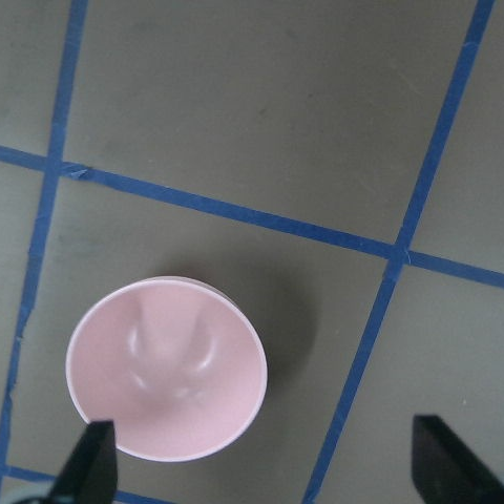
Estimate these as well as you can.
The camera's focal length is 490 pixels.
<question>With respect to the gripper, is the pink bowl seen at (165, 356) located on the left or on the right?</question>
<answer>That's left.</answer>
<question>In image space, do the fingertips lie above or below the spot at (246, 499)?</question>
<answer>The fingertips appear above the spot at (246, 499) in the image.</answer>
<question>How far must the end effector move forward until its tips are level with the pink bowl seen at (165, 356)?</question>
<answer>Approx. 17.8 centimetres.</answer>
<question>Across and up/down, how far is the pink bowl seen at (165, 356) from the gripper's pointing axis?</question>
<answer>It's 5.5 centimetres to the left and 3.3 centimetres down in the gripper's frame.</answer>
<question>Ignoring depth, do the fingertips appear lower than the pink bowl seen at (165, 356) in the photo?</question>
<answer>Yes.</answer>
